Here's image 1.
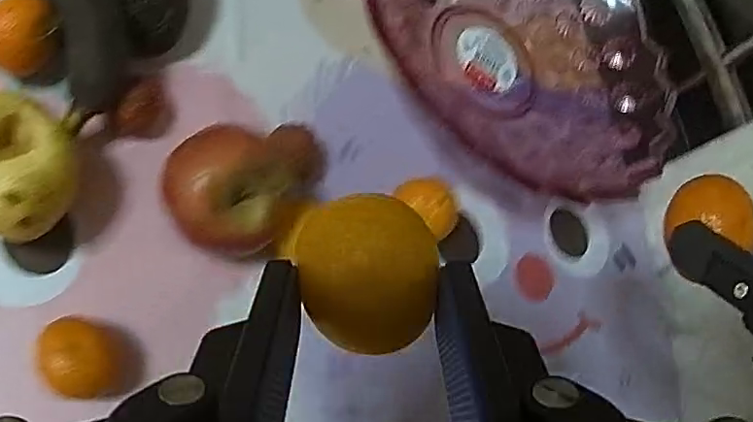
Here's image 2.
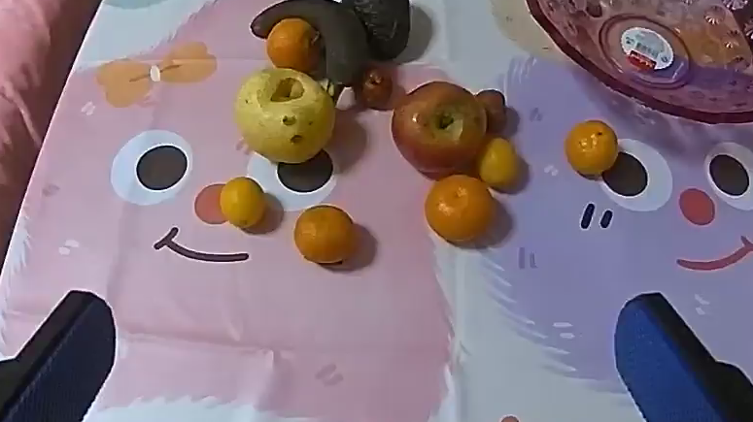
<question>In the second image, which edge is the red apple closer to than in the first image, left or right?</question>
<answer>right</answer>
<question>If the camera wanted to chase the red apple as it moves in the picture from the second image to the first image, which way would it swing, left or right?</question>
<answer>left</answer>
